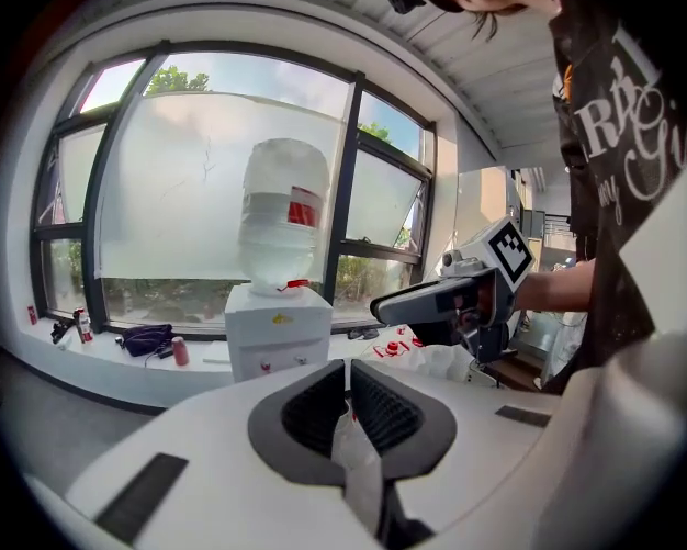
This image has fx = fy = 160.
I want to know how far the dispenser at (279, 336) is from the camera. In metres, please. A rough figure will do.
0.43 metres from the camera.
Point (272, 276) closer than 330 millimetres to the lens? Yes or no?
no
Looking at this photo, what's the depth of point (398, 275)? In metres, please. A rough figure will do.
Roughly 1.59 metres from the viewpoint.
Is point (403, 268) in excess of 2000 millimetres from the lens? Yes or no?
no
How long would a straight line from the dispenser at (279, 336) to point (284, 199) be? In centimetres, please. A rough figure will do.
I'd say 37 centimetres.
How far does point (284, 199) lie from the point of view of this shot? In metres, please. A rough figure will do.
That's 0.41 metres.
